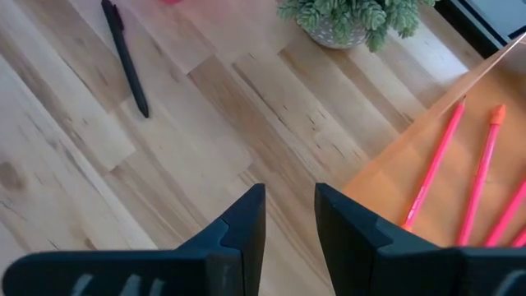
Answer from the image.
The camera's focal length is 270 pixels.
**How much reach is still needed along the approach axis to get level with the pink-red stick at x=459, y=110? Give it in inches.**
8 inches in the pointing direction.

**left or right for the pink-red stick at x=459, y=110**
Easy: right.

